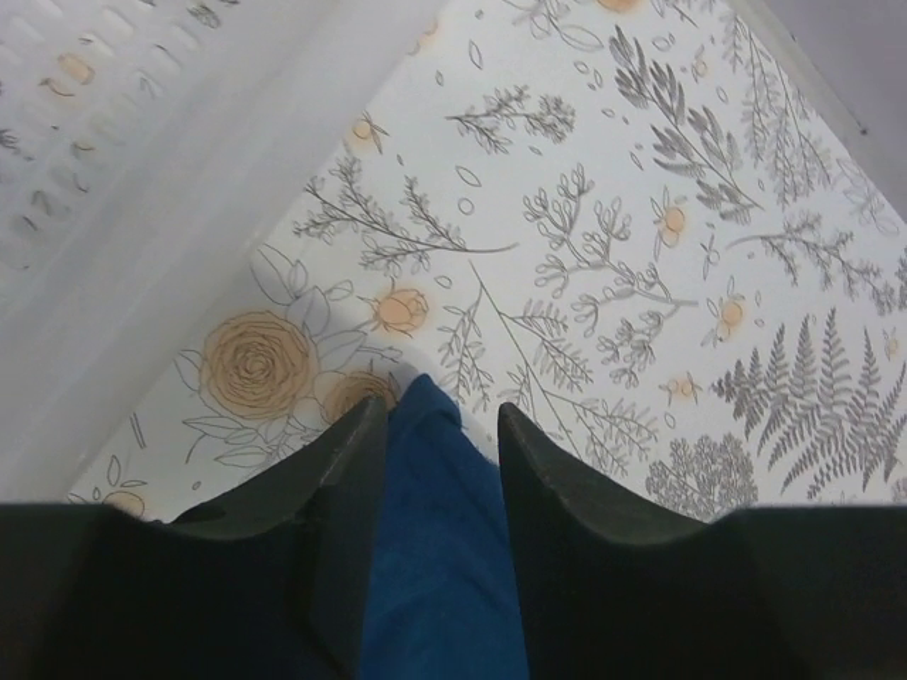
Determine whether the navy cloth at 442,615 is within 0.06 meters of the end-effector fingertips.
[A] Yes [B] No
[B]

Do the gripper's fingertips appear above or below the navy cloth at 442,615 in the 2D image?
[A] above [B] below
[A]

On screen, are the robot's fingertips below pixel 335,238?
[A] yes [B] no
[A]

